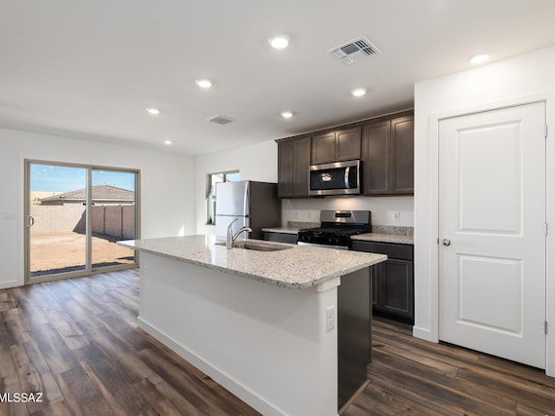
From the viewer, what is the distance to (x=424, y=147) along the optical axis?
2772 mm

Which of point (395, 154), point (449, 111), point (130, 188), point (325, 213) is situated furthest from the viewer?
point (130, 188)

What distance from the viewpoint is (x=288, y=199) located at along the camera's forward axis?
496 cm

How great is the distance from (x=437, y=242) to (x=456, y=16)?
1768mm

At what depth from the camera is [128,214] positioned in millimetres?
5754

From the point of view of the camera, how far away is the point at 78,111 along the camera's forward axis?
354 centimetres

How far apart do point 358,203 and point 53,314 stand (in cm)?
403

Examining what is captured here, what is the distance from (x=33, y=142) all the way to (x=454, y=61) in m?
5.73

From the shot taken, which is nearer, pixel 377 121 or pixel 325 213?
pixel 377 121

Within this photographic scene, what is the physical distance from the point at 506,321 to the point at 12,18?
4117 millimetres

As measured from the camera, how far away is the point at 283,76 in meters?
2.66

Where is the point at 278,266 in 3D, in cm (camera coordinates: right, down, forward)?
(0, 34, 172)

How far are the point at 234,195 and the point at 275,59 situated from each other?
8.88 feet

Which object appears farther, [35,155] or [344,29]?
[35,155]

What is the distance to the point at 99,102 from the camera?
325 cm

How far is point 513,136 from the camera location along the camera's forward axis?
2.35 meters

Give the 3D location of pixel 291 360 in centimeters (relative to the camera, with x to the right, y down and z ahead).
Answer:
(8, 87, 167)

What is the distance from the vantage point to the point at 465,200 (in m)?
2.56

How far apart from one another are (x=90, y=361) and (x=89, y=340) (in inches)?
17.6

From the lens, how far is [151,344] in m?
2.65

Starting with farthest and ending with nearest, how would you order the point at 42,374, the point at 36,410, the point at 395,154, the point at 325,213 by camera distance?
the point at 325,213
the point at 395,154
the point at 42,374
the point at 36,410

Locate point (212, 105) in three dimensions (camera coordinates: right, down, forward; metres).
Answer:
(-0.77, -1.20, 3.41)

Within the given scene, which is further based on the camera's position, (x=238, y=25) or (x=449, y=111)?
(x=449, y=111)
